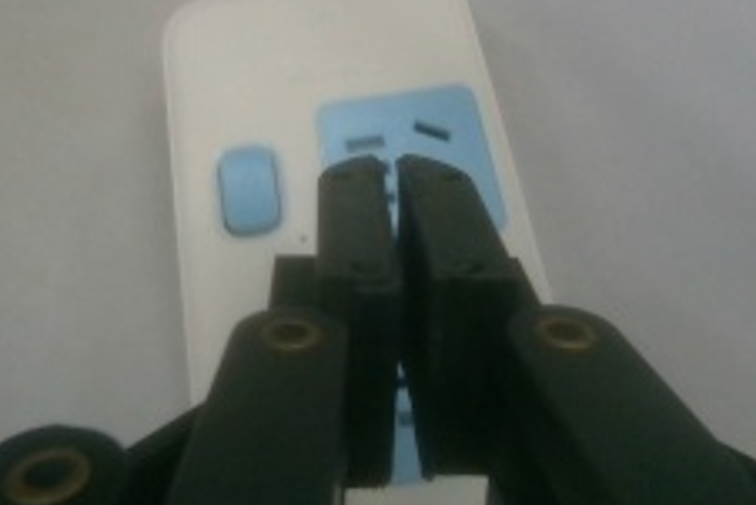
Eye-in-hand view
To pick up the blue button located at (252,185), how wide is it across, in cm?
Around 1.2 centimetres.

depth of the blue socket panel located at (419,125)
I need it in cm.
Around 15.2 centimetres.

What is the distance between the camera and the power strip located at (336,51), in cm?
Around 15.9 centimetres.

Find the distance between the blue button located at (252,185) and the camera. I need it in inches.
Around 5.7 inches.

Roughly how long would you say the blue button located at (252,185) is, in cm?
Around 1.9 centimetres.

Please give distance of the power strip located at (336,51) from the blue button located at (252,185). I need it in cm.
Around 3.6 centimetres.

